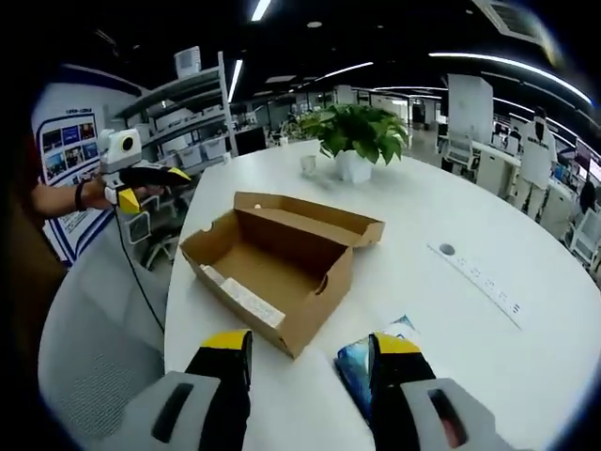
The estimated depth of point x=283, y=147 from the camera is 153.8cm.
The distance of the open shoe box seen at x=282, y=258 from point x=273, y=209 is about 18.4cm.
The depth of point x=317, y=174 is 81.7cm.
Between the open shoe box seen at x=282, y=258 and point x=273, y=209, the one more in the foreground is the open shoe box seen at x=282, y=258.
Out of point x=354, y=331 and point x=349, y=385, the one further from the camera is point x=354, y=331.
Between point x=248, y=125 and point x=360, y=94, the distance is 387.6cm.
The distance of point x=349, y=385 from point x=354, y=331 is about 8.5cm.
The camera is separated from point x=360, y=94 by 517.5cm.
